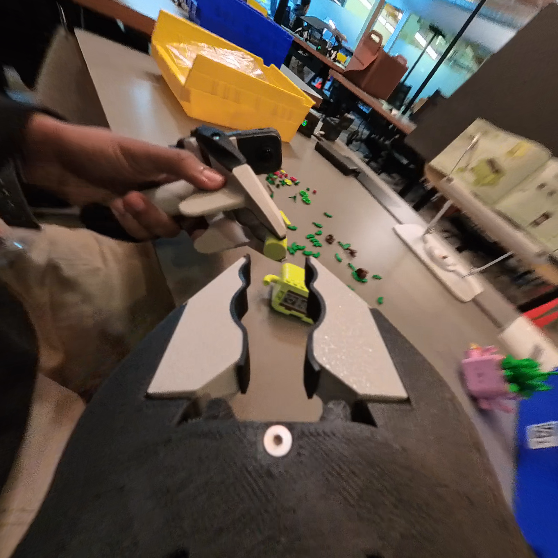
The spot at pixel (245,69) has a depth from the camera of 526 mm.
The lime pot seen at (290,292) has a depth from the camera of 233 mm.
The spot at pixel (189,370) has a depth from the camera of 68 mm.
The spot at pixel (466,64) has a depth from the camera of 4303 mm.
